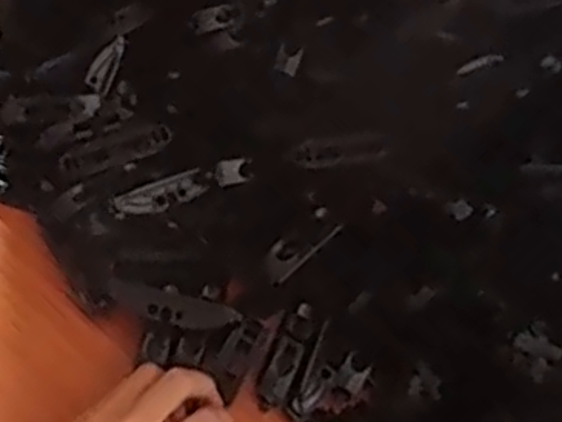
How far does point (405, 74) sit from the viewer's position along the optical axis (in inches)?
26.23

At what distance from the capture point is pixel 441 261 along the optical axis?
22.79 inches

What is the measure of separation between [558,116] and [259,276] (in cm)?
25.3

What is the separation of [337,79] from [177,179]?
14.3cm

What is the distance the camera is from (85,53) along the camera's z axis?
602 mm

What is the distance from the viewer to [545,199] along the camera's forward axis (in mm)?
637

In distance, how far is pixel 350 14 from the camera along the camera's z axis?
661mm

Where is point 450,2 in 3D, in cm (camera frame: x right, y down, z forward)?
(12.3, -15.8, 69.0)

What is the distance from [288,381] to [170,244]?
10.6 cm

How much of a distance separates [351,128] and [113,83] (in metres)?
0.166

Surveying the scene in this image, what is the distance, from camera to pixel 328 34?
0.648 meters

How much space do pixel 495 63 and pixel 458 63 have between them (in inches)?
1.05

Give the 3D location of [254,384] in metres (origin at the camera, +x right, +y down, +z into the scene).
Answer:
(-0.019, 0.101, 0.550)

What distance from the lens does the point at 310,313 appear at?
571 millimetres

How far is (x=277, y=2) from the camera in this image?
64.0cm

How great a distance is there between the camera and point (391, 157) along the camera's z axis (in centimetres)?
64.7

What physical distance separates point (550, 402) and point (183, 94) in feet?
0.943

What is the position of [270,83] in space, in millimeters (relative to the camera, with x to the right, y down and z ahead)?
(-9, -88, 617)
